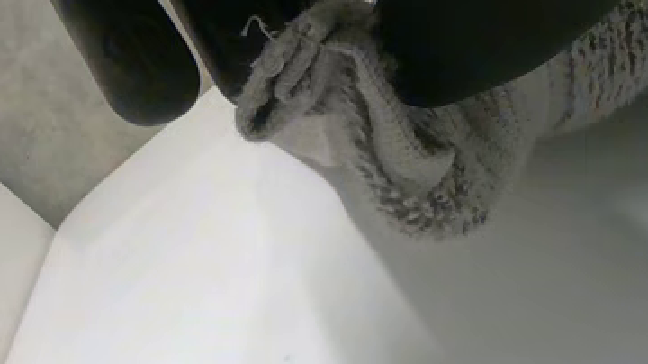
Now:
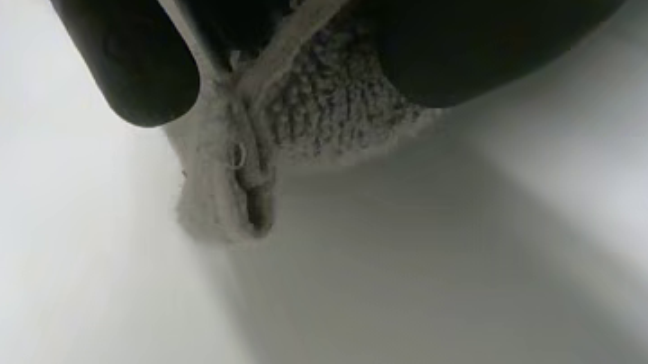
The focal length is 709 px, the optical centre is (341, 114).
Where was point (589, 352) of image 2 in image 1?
out of view
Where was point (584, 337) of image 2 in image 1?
out of view
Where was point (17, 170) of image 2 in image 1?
out of view
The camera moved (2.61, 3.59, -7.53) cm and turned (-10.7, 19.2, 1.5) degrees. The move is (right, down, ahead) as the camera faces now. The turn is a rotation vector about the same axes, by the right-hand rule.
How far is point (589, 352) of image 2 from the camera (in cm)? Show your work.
Same point in image 1: out of view, so can't triangulate
Depth by eye ≈ 15.0 cm
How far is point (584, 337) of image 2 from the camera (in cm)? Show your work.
Same point in image 1: out of view, so can't triangulate
Depth by eye ≈ 15.2 cm
